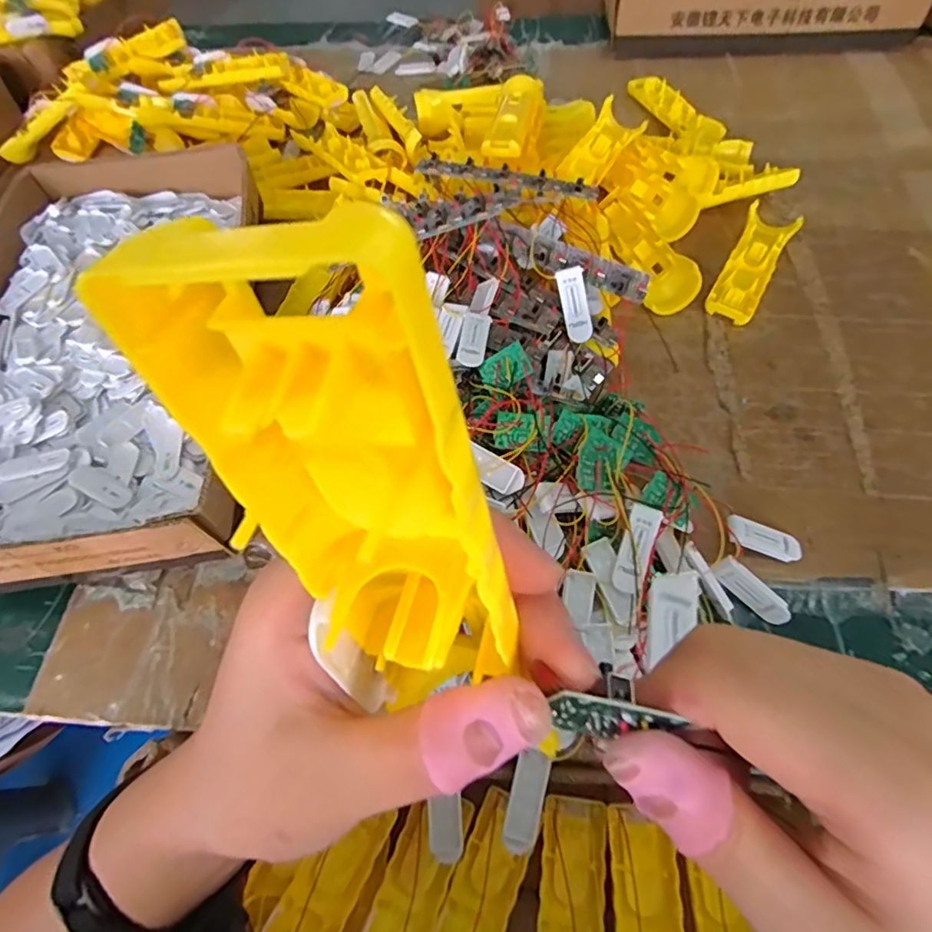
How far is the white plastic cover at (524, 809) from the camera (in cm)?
33.8
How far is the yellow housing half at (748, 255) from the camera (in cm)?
54.7
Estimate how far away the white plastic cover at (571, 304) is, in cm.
44.8
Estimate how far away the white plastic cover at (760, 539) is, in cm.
40.1
